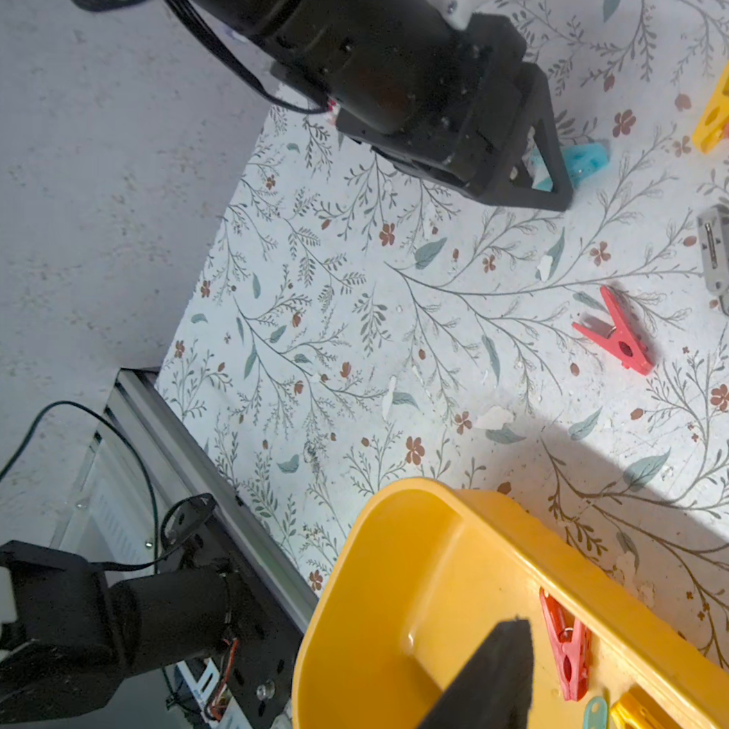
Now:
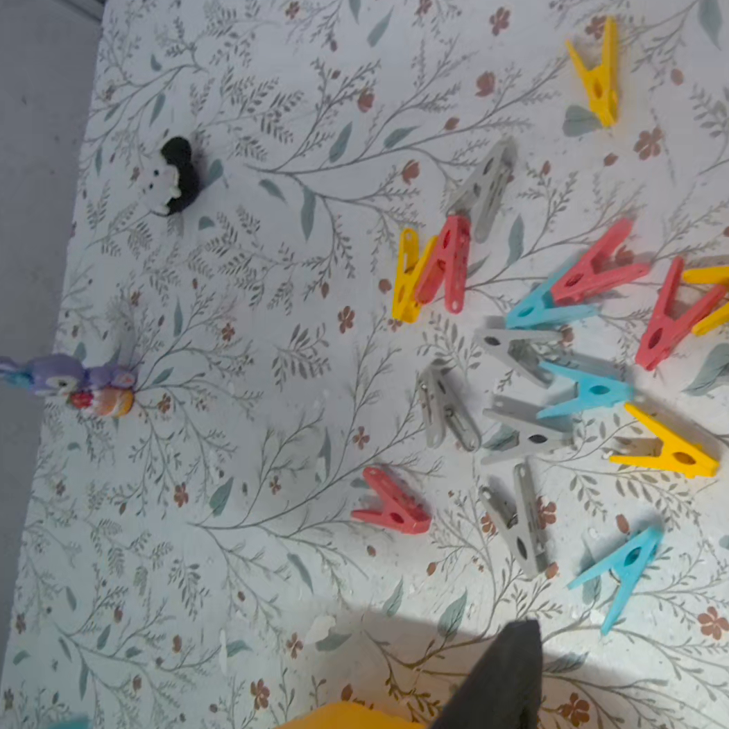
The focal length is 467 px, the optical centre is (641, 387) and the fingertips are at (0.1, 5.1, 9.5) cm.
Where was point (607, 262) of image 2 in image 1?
out of view
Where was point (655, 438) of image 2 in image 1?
out of view
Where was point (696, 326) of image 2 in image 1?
out of view
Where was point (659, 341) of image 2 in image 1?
out of view
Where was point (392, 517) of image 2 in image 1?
[620, 346]
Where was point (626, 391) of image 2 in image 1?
out of view
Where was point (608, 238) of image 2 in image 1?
out of view
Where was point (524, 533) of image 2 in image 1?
out of view
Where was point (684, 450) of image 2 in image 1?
out of view
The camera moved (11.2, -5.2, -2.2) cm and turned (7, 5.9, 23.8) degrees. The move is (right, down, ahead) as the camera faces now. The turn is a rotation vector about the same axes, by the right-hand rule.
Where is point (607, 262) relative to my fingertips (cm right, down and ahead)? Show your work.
In image 1: out of view, so can't triangulate
Estimated depth ≈ 26.2 cm
Right of the camera ≈ -1.9 cm
Down from the camera ≈ -6.5 cm
From the fingertips = (right, down, depth) − fingertips = (-1.9, -6.5, 26.2) − (0.1, 5.1, 9.5) = (-2.0, -11.6, 16.7) cm
Would closing now pinch that exact spot? no
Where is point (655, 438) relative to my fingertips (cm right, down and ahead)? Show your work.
In image 1: out of view, so can't triangulate
Estimated depth ≈ 24.5 cm
Right of the camera ≈ 0.7 cm
Down from the camera ≈ 2.5 cm
From the fingertips = (right, down, depth) − fingertips = (0.7, 2.5, 24.5) − (0.1, 5.1, 9.5) = (0.6, -2.6, 15.0) cm
Would closing now pinch that exact spot? no
